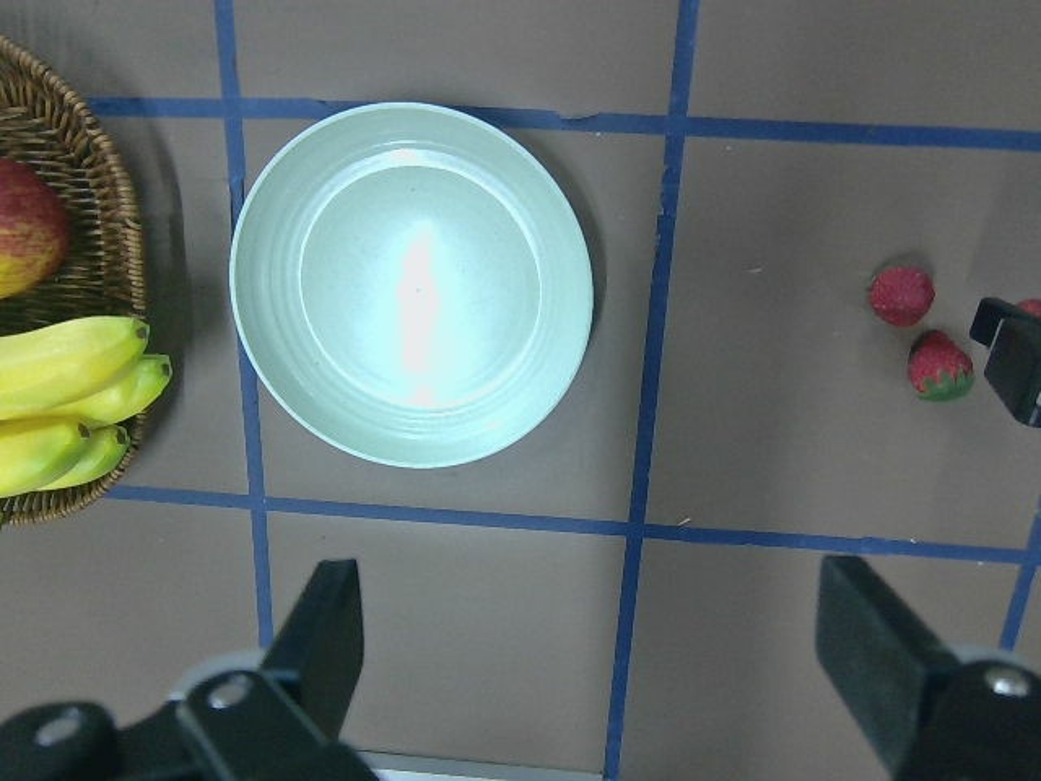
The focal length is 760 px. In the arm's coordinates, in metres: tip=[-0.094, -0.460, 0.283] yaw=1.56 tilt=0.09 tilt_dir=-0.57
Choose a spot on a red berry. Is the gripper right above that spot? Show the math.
Red berry: at (901, 293)
Going straight down, the gripper lands at: (588, 322)
Gap right in the picture ≈ 0.162 m
Gap up in the picture ≈ 0.015 m
Picture right, in the arm's axes = (cos(yaw), sin(yaw)) = (cos(1.56), sin(1.56)) = (0.011, 1.000)
Picture up, in the arm's axes = (-sin(yaw), cos(yaw)) = (-1.000, 0.011)
Move = gap right × picture right + gap up × picture up = 0.162 × (0.011, 1.000) + 0.015 × (-1.000, 0.011) = (-0.013, 0.162) m
Target = tip + move = (-0.094, -0.460) + (-0.013, 0.162) = (-0.107, -0.298) m
Length of the move = √((-0.013)² + 0.162²) = 0.163 m
Lined up (within 0.02 m)? 0.163 ≥ 0.02, so no
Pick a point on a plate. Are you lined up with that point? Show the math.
Plate: at (413, 280)
Going straight down, the gripper lands at: (588, 322)
Gap right in the picture ≈ -0.098 m
Gap up in the picture ≈ 0.022 m
Picture right, in the arm's axes = (cos(yaw), sin(yaw)) = (cos(1.56), sin(1.56)) = (0.011, 1.000)
Picture up, in the arm's axes = (-sin(yaw), cos(yaw)) = (-1.000, 0.011)
Move = gap right × picture right + gap up × picture up = -0.098 × (0.011, 1.000) + 0.022 × (-1.000, 0.011) = (-0.023, -0.098) m
Target = tip + move = (-0.094, -0.460) + (-0.023, -0.098) = (-0.117, -0.558) m
Length of the move = √((-0.023)² + (-0.098)²) = 0.101 m
Lined up (within 0.02 m)? 0.101 ≥ 0.02, so no
